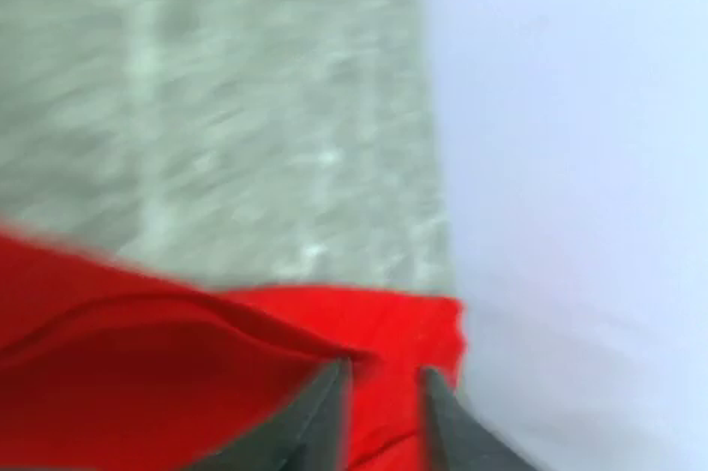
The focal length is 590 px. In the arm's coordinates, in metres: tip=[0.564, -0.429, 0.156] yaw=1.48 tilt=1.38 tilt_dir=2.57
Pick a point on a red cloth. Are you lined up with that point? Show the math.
Red cloth: at (69, 362)
Going straight down, the gripper lands at: (64, 380)
Error right in the image ≈ 0.000 m
Error up in the image ≈ 0.006 m
Image right, in the arm's axes = (cos(yaw), sin(yaw)) = (cos(1.48), sin(1.48)) = (0.091, 0.996)
Image up, in the arm's axes = (-sin(yaw), cos(yaw)) = (-0.996, 0.091)
Move = error right × image right + error up × image up = 0.000 × (0.091, 0.996) + 0.006 × (-0.996, 0.091) = (-0.006, 0.001) m
Target = tip + move = (0.564, -0.429) + (-0.006, 0.001) = (0.558, -0.428) m
Length of the move = √((-0.006)² + 0.001²) = 0.006 m
Lined up (within 0.02 m)? 0.006 < 0.02, so yes
